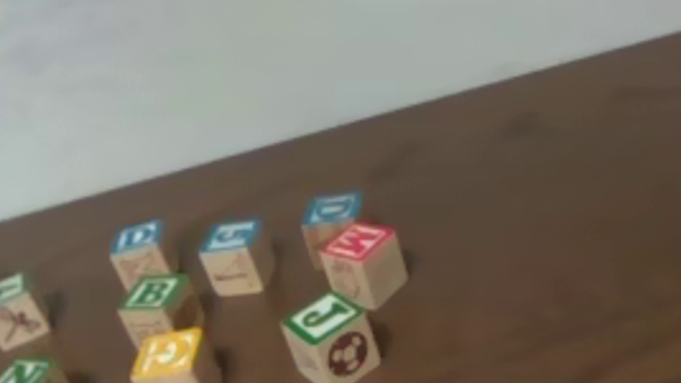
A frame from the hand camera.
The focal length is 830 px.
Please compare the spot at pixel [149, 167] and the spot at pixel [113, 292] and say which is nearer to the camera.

spot at pixel [113, 292]

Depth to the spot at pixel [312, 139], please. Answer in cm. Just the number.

62.1

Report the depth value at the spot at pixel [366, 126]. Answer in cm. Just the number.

61.8

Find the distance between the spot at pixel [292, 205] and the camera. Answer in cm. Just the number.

53.9

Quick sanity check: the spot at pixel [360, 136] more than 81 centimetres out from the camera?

No.

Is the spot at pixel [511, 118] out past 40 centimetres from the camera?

Yes.

